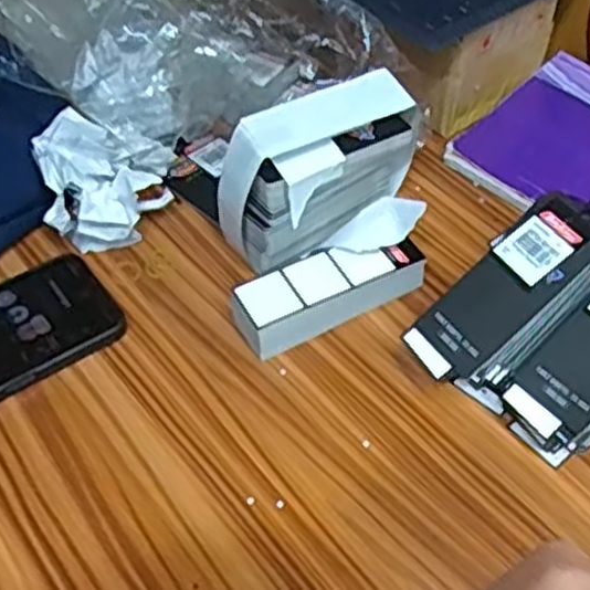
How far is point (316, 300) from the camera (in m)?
0.51
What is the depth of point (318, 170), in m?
0.53
